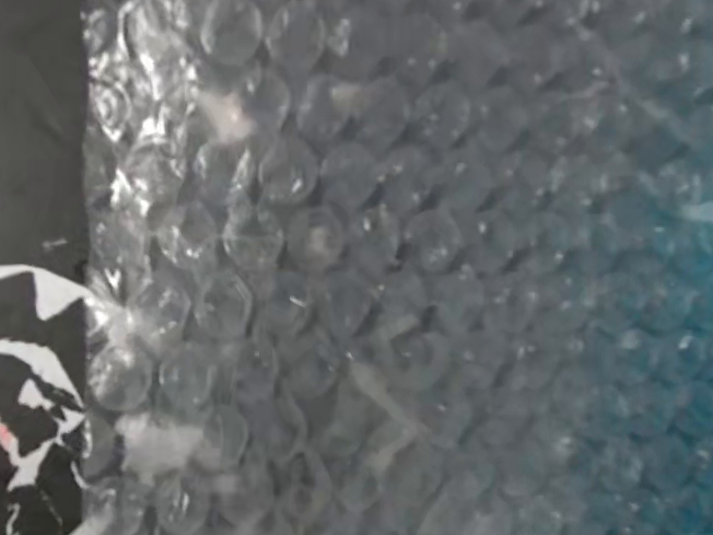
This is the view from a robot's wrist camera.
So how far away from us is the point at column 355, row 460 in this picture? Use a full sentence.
The range from the camera to the point at column 355, row 460 is 12.8cm.

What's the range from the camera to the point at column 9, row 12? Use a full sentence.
The camera sees the point at column 9, row 12 at a depth of 10.0cm.

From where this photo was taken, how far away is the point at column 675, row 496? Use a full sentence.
From the viewpoint of this photo, the point at column 675, row 496 is 15.6cm away.

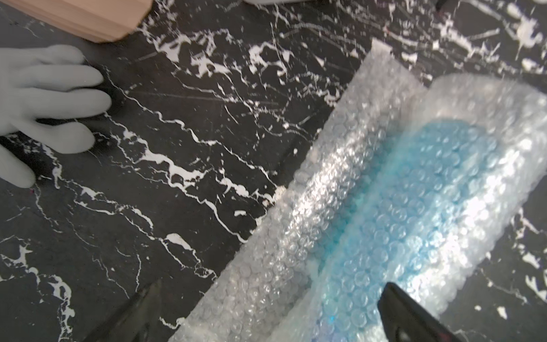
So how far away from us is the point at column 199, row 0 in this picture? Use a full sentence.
The range from the camera to the point at column 199, row 0 is 21.4cm.

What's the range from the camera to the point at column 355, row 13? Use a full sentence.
The camera sees the point at column 355, row 13 at a depth of 20.8cm.

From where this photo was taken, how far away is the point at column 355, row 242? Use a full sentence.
From the viewpoint of this photo, the point at column 355, row 242 is 17.2cm away.

